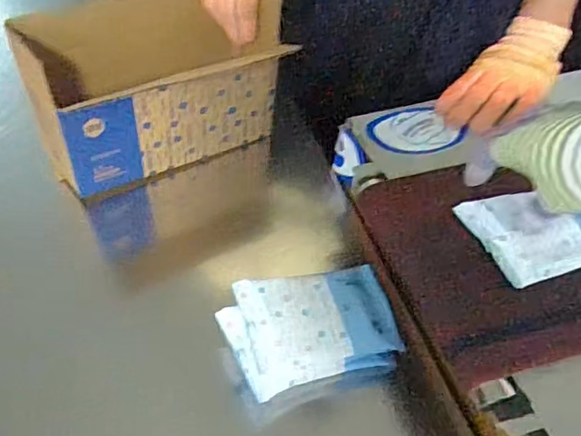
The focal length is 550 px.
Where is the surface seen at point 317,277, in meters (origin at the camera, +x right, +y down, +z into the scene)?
(0.022, 0.054, 0.501)

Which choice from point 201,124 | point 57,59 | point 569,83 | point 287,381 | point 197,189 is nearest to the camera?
point 287,381

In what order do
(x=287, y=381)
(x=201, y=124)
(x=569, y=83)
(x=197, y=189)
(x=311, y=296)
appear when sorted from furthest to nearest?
1. (x=569, y=83)
2. (x=197, y=189)
3. (x=201, y=124)
4. (x=311, y=296)
5. (x=287, y=381)

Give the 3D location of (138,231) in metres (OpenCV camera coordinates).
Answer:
(-0.197, 0.017, 0.692)

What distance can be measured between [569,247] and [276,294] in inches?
9.45

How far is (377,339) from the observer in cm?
47.4

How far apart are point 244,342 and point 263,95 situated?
0.295 meters

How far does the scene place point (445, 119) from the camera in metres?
0.597

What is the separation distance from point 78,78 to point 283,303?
33.1 centimetres

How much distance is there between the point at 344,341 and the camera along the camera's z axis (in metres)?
0.464

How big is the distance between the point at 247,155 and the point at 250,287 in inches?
9.68

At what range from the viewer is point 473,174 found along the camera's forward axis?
1.617 ft

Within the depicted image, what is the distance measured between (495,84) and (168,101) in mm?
329

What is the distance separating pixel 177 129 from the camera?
59.0 centimetres

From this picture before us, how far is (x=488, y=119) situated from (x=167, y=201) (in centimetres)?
36.2

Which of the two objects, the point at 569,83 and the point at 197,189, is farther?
the point at 569,83

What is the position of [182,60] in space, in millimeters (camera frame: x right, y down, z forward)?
(-131, -186, 656)

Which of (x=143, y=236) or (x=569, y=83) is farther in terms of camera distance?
(x=569, y=83)

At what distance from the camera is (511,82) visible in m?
0.604

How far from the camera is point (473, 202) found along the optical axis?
1.689 feet

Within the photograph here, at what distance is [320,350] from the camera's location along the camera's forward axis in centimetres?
45.3

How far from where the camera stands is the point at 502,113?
0.596 metres

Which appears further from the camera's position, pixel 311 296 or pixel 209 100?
pixel 209 100
